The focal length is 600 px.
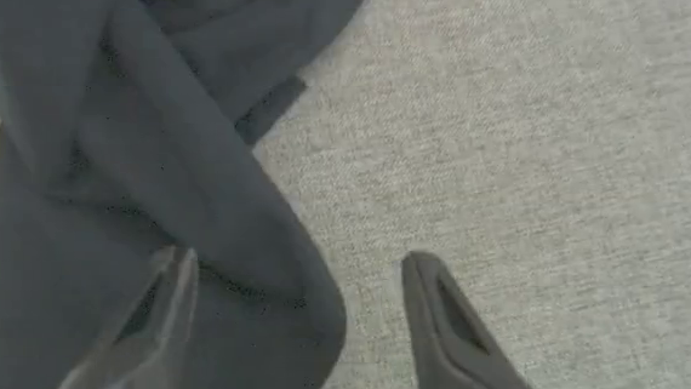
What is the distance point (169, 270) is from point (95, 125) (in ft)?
0.196

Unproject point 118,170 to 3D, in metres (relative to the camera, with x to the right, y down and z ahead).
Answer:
(-0.054, -0.006, 0.138)

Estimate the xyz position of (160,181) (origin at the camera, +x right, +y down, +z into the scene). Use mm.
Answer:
(-44, -3, 138)

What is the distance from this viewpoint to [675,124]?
171 millimetres

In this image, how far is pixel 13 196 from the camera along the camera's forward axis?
0.491 feet

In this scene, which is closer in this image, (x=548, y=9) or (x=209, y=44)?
(x=209, y=44)

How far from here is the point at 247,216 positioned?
5.25 inches

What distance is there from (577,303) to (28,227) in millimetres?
143

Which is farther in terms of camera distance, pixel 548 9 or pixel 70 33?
pixel 548 9

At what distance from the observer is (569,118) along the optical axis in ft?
0.561

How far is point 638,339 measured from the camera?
0.157 metres

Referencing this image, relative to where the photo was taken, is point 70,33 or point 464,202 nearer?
point 70,33

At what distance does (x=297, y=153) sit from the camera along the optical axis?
16.6 cm

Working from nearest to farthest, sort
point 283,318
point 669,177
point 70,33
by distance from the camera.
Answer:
point 70,33 → point 283,318 → point 669,177

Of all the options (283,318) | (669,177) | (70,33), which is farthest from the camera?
(669,177)

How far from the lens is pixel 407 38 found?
175 millimetres

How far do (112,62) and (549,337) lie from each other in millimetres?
127

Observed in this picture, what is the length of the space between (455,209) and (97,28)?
0.100 m

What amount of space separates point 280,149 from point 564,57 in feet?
0.272

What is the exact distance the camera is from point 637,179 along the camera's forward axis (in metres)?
0.167

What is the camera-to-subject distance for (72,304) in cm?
14.5

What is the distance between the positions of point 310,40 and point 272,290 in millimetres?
68

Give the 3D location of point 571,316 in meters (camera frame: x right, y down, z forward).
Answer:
(0.057, 0.031, 0.158)
